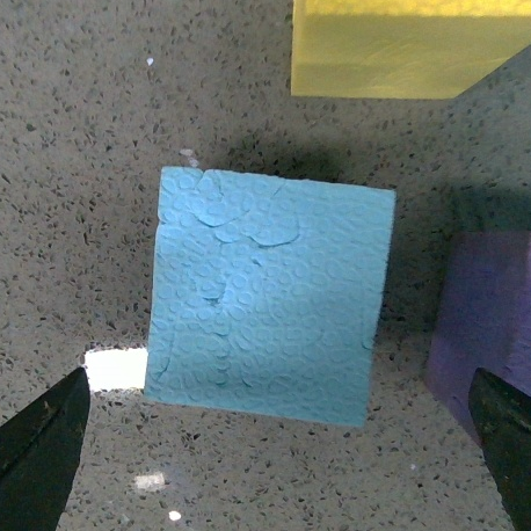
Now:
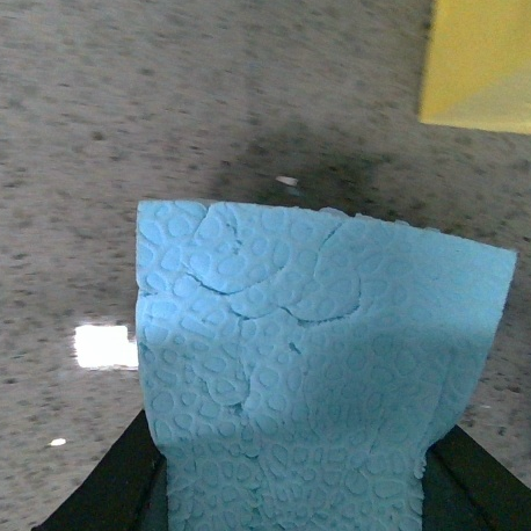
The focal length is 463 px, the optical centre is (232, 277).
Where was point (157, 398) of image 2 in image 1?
moved
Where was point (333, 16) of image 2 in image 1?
[213, 15]
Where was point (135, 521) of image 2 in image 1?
on the gripper
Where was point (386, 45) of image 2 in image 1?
[258, 35]
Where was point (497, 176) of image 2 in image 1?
[362, 135]
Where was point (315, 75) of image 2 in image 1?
[203, 64]
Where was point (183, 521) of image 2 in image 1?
moved
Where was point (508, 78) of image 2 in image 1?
[312, 43]
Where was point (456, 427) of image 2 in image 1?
on the gripper
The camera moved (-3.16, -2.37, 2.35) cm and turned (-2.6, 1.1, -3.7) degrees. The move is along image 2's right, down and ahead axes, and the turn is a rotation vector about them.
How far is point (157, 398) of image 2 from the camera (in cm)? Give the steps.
Match in image 1: it moved, so can't triangulate
Depth ≈ 7.3 cm
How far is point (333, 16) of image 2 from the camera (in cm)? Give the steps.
Match in image 1: (213, 15)
Lens distortion: small
Without the rotation = (213, 15) rotated by (2.6, -1.1, 3.7) degrees = (222, -15)
Parallax in x = 222 - 333 = -111 px
Pixels from centre = 222 - 232 = -10 px
Depth = (focal length · move right - pixels from centre · move ahead) / parallax = (463 · (-3.16) - (-10) · 2.35) / (-111) = (-1463.08 - (-23.5)) / (-111) = -1439.58 / (-111) = 13.0 cm
